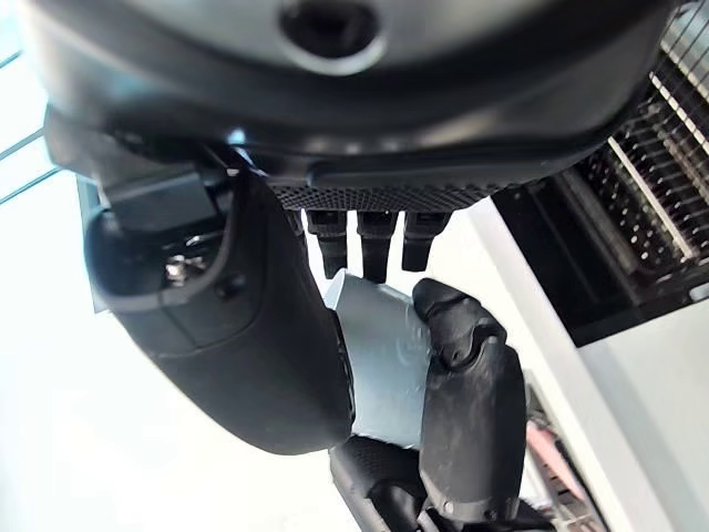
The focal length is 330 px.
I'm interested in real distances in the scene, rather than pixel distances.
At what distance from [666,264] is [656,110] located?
9.48 inches

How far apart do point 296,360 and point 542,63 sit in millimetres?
67

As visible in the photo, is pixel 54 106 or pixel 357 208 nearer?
pixel 54 106

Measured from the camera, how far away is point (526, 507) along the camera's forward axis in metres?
0.150

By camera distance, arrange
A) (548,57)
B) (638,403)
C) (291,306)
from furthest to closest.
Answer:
(638,403), (291,306), (548,57)

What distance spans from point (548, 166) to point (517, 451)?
11.2cm

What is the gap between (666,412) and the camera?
379 millimetres

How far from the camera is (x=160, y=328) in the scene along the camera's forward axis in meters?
0.055

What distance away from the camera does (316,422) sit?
0.091m

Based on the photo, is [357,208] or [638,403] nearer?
[357,208]

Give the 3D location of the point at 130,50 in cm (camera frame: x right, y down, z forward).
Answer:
(-2.6, -2.6, 3.8)

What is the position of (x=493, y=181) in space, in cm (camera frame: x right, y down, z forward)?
(2.6, -1.8, 6.2)

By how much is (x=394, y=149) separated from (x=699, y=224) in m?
0.611

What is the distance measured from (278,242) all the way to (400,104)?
32 millimetres

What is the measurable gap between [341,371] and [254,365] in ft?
0.121

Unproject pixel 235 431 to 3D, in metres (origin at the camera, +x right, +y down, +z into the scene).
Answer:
(-0.028, 0.036, 0.079)

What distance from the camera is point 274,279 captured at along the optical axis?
0.201 ft

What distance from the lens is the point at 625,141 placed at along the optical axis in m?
0.499

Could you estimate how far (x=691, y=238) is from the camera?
0.445 m

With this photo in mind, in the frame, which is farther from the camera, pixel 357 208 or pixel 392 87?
pixel 357 208

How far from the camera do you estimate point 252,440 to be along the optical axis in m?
0.083

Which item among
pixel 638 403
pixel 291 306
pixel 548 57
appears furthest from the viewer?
pixel 638 403

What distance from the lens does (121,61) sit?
0.039 metres
